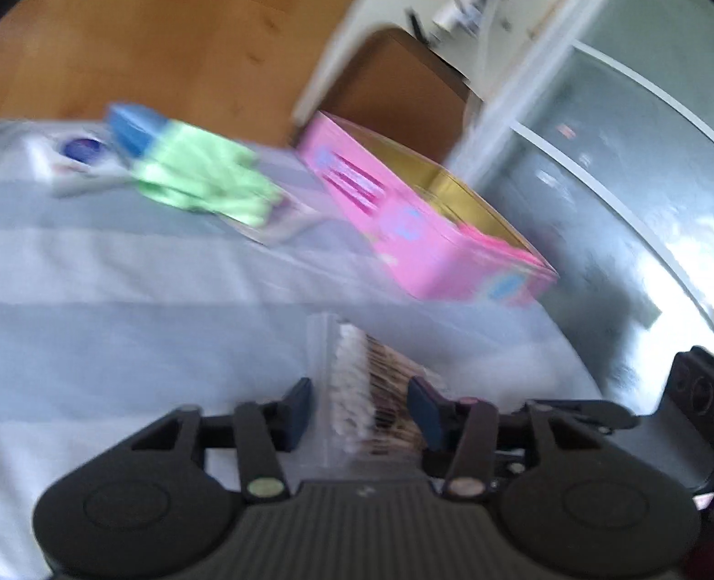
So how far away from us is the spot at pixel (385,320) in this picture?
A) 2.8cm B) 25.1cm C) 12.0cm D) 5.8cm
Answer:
B
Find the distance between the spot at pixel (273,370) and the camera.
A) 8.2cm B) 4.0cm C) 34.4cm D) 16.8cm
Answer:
D
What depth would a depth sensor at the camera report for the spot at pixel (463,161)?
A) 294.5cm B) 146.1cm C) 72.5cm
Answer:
C
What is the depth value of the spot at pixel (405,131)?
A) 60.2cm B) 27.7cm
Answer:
A
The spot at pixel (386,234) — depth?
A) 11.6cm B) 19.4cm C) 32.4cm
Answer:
C
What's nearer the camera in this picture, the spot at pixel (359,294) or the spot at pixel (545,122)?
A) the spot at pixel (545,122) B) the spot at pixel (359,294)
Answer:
B
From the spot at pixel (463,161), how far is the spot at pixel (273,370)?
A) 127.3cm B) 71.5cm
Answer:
B
